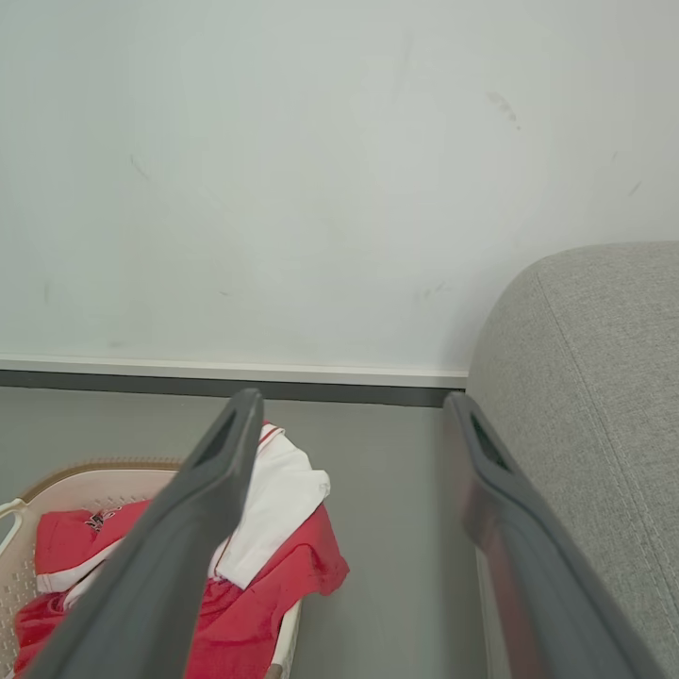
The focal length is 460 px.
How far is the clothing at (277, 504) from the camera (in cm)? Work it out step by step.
True size ~ 13.0 cm
Edge pixels: (246, 587), (299, 449)
Apparent size = sqrt((299 - 246)**2 + (587 - 449)**2) = 148 px
Distance from the camera = focal length * true size / apparent size = 460 * 13.0 / 148 = 40.4 cm
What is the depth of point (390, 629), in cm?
49.8
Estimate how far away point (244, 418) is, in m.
0.10
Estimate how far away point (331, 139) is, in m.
0.52
